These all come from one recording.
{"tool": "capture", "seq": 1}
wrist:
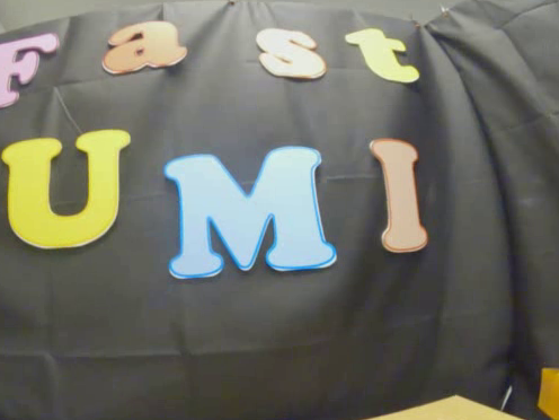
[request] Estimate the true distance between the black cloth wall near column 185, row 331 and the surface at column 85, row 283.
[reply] about 27.4 centimeters
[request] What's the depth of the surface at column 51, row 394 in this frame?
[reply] about 63.7 centimeters
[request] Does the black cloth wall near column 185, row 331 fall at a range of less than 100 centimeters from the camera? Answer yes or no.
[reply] yes
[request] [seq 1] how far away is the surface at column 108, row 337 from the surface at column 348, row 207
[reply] about 71.7 centimeters
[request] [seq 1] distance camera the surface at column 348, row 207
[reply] about 96.4 centimeters
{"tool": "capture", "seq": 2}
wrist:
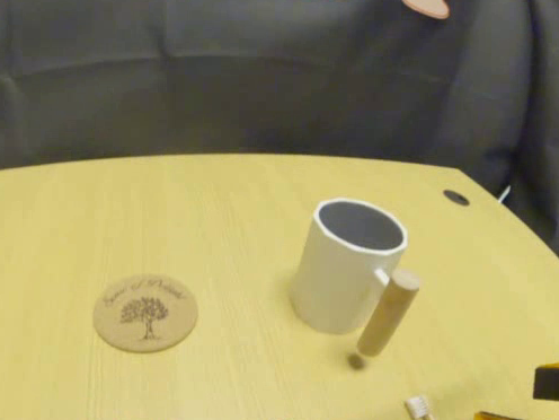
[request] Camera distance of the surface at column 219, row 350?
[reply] about 27.6 centimeters
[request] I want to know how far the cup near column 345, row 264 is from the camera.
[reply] about 28.0 centimeters
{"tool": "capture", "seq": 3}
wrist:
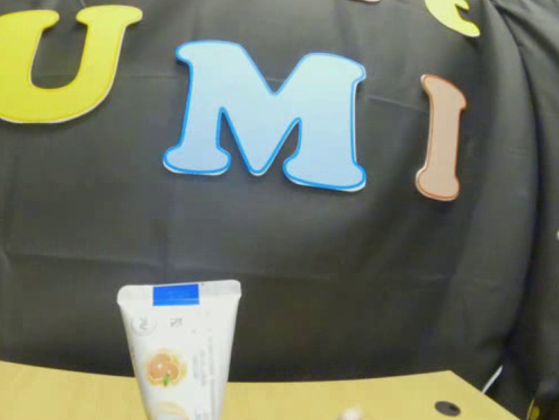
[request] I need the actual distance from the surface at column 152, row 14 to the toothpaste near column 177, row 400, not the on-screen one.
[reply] about 82.1 centimeters
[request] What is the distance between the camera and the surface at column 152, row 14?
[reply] about 64.9 centimeters
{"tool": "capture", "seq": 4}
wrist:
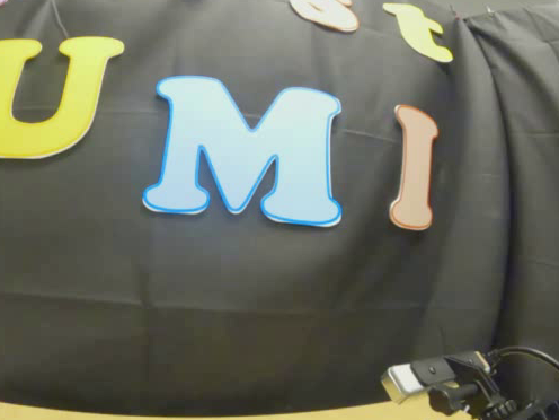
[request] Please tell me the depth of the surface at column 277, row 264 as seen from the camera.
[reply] about 74.5 centimeters
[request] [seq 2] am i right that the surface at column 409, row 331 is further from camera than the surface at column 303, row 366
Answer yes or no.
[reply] yes
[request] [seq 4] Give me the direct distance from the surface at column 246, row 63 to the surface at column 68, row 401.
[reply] about 93.4 centimeters
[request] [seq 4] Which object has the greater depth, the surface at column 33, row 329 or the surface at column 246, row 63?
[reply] the surface at column 246, row 63
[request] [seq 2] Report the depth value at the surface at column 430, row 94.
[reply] about 86.7 centimeters
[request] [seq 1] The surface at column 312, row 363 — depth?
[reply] about 83.6 centimeters
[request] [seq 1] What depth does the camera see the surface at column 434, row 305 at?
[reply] about 98.1 centimeters
